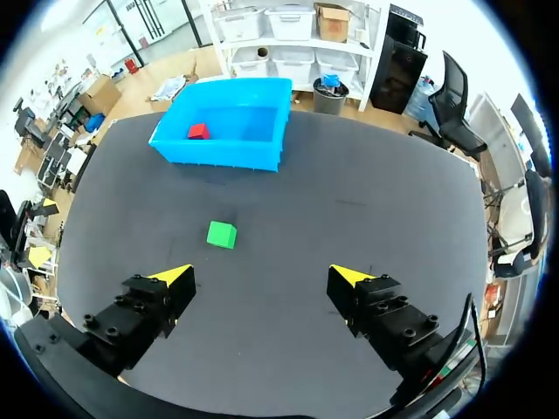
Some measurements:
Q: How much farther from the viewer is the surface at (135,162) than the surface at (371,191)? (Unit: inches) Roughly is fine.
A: by 3 in
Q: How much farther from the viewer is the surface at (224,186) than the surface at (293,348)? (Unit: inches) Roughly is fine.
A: by 4 in
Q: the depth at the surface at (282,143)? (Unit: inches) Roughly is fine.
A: Depth: 12 in.
